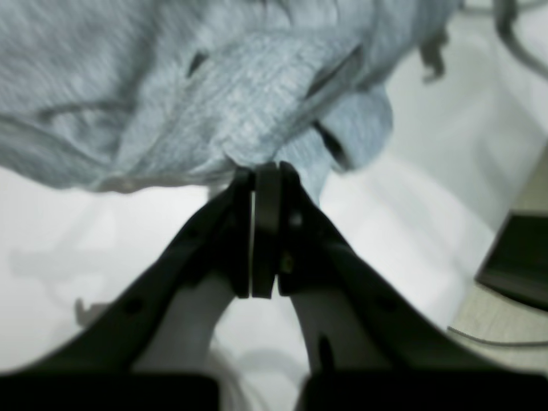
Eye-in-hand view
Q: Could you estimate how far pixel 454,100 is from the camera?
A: It's 214mm away.
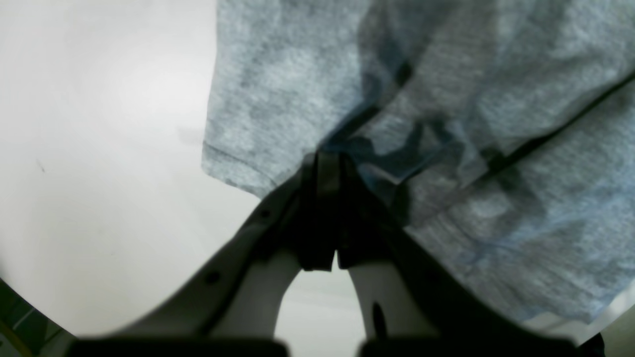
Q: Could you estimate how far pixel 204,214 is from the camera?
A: It's 227mm away.
